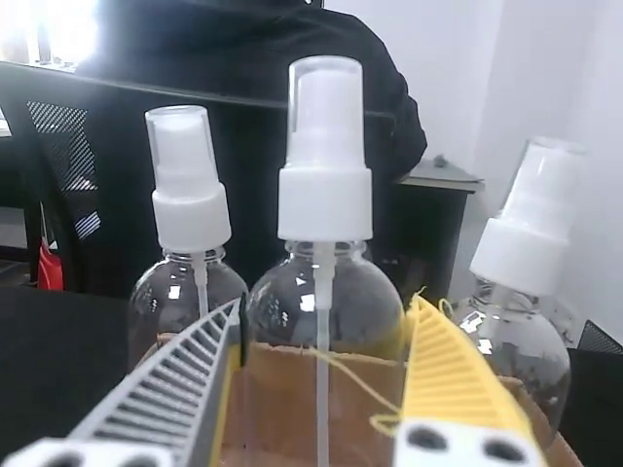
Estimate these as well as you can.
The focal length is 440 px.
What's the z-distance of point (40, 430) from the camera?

Around 20.6 cm.

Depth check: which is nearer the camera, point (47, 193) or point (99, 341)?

Point (99, 341).

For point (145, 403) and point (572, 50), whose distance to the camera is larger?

Point (572, 50).

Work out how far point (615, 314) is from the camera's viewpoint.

Around 115.0 cm.

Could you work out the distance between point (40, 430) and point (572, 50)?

Around 149.8 cm.

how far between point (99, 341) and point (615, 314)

Around 129.3 cm.

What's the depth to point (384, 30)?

Around 142.9 cm.

